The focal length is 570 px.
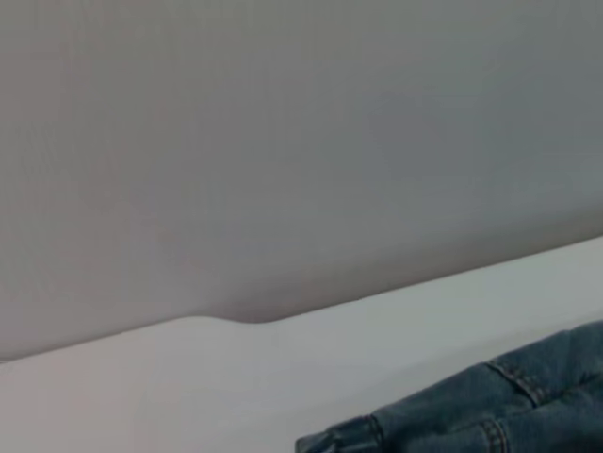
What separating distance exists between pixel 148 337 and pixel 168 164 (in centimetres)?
13.4

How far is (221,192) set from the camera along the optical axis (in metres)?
0.349

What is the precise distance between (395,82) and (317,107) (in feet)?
0.157

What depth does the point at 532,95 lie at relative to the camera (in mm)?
373

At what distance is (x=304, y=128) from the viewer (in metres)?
0.337

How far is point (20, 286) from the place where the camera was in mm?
352

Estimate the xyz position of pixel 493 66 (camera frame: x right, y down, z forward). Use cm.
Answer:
(11.9, -9.8, 34.9)

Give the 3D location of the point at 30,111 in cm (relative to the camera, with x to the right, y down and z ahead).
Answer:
(-13.0, -5.8, 28.4)

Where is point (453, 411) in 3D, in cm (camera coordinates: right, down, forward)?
(8.2, 9.4, 29.9)

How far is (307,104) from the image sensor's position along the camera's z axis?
32.7 cm

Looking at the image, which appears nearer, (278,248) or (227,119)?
(227,119)

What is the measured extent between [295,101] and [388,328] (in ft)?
0.550

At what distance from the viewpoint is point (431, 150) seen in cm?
37.7

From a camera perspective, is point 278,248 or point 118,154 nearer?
point 118,154

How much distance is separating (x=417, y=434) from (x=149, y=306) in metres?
0.197

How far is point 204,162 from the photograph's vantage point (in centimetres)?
33.2

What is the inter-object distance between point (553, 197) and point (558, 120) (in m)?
0.075

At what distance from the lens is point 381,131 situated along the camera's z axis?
1.163ft

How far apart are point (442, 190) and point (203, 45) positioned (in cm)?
19.9

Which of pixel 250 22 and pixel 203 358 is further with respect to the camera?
pixel 203 358

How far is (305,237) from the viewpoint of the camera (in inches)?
15.54
